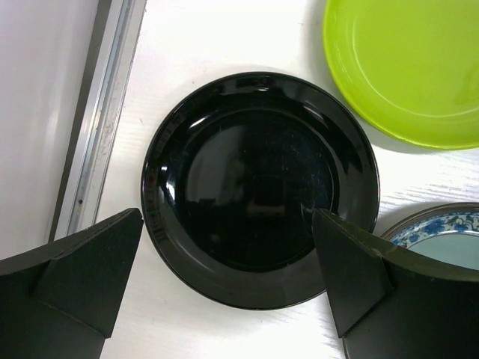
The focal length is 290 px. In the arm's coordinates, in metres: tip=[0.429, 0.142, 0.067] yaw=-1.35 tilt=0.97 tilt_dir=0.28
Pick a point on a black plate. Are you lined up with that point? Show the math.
Black plate: pixel (258, 188)
Where the gripper would land if it went straight down: (238, 213)
Offset right in the picture ≈ 0.014 m
Offset up in the picture ≈ 0.016 m
Picture right, in the arm's axes = (cos(yaw), sin(yaw)) = (cos(-1.35), sin(-1.35)) = (0.219, -0.976)
Picture up, in the arm's axes = (-sin(yaw), cos(yaw)) = (0.976, 0.219)
Move = offset right * picture right + offset up * picture up = 0.014 * (0.219, -0.976) + 0.016 * (0.976, 0.219) = (0.019, -0.010) m
Target = tip + move = (0.429, 0.142) + (0.019, -0.010) = (0.448, 0.132) m
Length of the move = sqrt(0.019^2 + (-0.010)^2) = 0.021 m
Lined up (within 0.02 m)? 0.021 >= 0.02, so no
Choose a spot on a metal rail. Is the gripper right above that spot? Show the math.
Metal rail: pixel (101, 120)
Where the gripper would land if it went straight down: (238, 213)
Offset right in the picture ≈ -0.120 m
Offset up in the picture ≈ 0.077 m
Picture right, in the arm's axes = (cos(yaw), sin(yaw)) = (cos(-1.35), sin(-1.35)) = (0.219, -0.976)
Picture up, in the arm's axes = (-sin(yaw), cos(yaw)) = (0.976, 0.219)
Move = offset right * picture right + offset up * picture up = -0.120 * (0.219, -0.976) + 0.077 * (0.976, 0.219) = (0.049, 0.134) m
Target = tip + move = (0.429, 0.142) + (0.049, 0.134) = (0.478, 0.276) m
Length of the move = sqrt(0.049^2 + 0.134^2) = 0.143 m
Lined up (within 0.02 m)? 0.143 >= 0.02, so no
